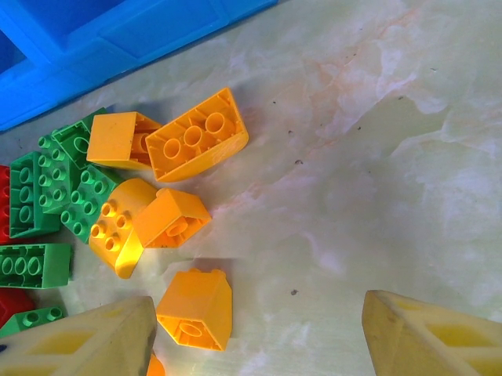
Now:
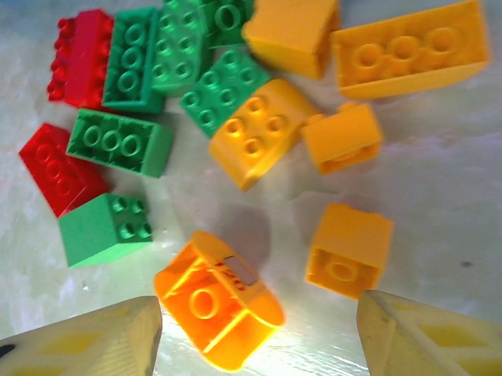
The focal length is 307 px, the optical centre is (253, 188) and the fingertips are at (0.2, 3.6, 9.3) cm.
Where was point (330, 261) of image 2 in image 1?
[177, 323]
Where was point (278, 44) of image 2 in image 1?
[107, 160]
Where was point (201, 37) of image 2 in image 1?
[70, 163]
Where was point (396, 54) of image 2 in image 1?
[189, 141]
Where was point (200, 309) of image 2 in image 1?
out of view
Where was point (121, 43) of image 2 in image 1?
[18, 184]
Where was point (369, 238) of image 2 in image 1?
[198, 296]
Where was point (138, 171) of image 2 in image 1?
[40, 286]
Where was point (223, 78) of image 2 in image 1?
[85, 193]
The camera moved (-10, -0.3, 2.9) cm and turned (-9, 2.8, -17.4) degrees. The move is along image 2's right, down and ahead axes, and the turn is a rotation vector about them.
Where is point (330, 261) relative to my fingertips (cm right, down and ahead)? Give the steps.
In image 1: (177, 323)
Lens distortion: small
Without the rotation = (177, 323) rotated by (9, -2.8, 17.4) degrees = (136, 242)
Parallax in x = 136 - 330 = -194 px
Pixels from centre = 136 - 253 = -117 px
Depth = (focal length * move right - pixels from centre * move ahead) / parallax = (307 * (-10) - (-117) * 2.9) / (-194) = (-3070 - (-339.3)) / (-194) = -2730.7 / (-194) = 14.1 cm
Right of the camera = (x - centre x) * depth / focal length = (330 - 253) * 14.1 / 307 = 3.5 cm
Down from the camera = (y - centre y) * depth / focal length = (261 - 188) * 14.1 / 307 = 3.4 cm
From the fingertips = (right, down, depth) - fingertips = (3.5, 3.4, 14.1) - (0.2, 3.6, 9.3) = (3.3, -0.2, 4.8) cm
Would the fingertips close on that exact spot? no
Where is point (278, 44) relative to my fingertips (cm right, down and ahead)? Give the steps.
In image 1: (107, 160)
Lens distortion: small
Without the rotation = (107, 160) rotated by (9, -2.8, 17.4) degrees = (106, 61)
Parallax in x = 106 - 278 = -172 px
Pixels from centre = 106 - 253 = -147 px
Depth = (focal length * move right - pixels from centre * move ahead) / parallax = (307 * (-10) - (-147) * 2.9) / (-172) = (-3070 - (-426.3)) / (-172) = -2643.7 / (-172) = 15.4 cm
Right of the camera = (x - centre x) * depth / focal length = (278 - 253) * 15.4 / 307 = 1.3 cm
Down from the camera = (y - centre y) * depth / focal length = (44 - 188) * 15.4 / 307 = -7.2 cm
From the fingertips = (right, down, depth) - fingertips = (1.3, -7.2, 15.4) - (0.2, 3.6, 9.3) = (1.1, -10.8, 6.1) cm
Would the fingertips close on that exact spot? no
